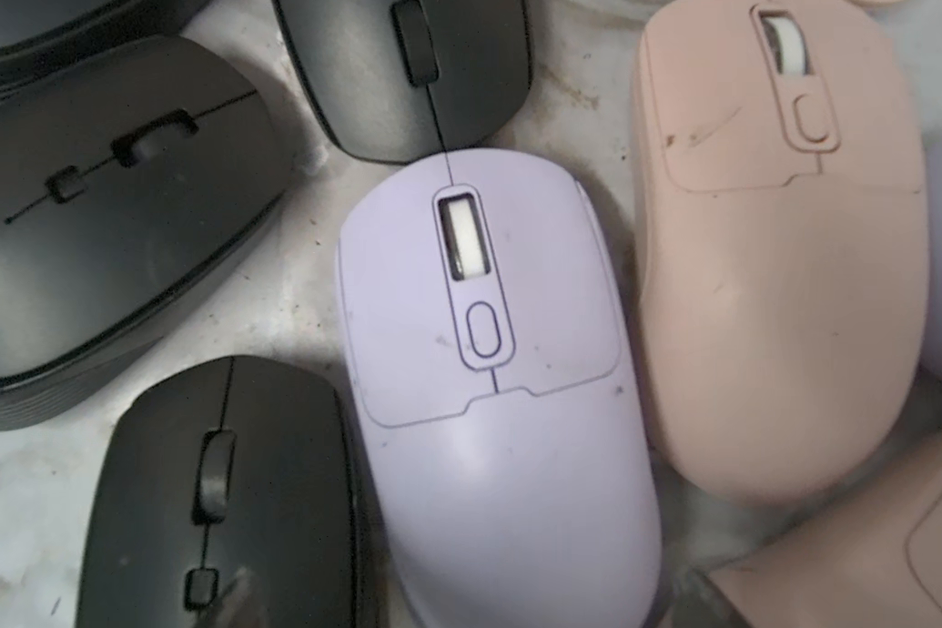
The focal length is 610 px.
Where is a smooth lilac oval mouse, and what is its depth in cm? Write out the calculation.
Location: (487, 345)
Opposite edges: (367, 449), (637, 396)
Span in pixels = sqrt((637 - 367)^2 + (449 - 396)^2) = 275 px
Physical span: about 5.3 cm
Depth = focal length * physical span / span in pixels = 610 * 5.3 / 275 = 11.8 cm
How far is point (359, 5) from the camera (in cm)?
13.6
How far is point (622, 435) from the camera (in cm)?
11.7
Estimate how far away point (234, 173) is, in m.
0.138
